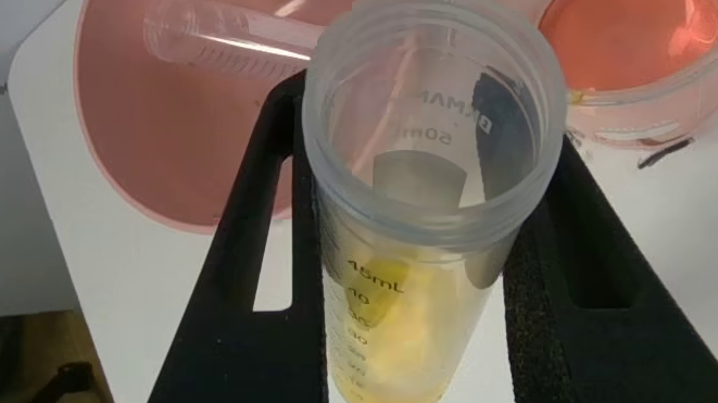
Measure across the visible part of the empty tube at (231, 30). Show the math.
Physical size ≈ 3.0 cm
Edges: (221, 73), (238, 6)
Size in pixels = √((238 − 221)² + (73 − 6)²) = 69 px
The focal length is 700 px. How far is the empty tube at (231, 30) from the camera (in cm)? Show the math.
Depth = focal length × physical size / size in pixels = 700 × 3.0 / 69 = 30.4 cm
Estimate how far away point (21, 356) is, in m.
1.417
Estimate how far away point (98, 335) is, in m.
0.361
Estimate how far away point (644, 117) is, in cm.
25.1
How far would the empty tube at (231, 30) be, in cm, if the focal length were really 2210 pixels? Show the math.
Depth = focal length × physical size / size in pixels = 2210 × 3.0 / 69 = 96.1 cm
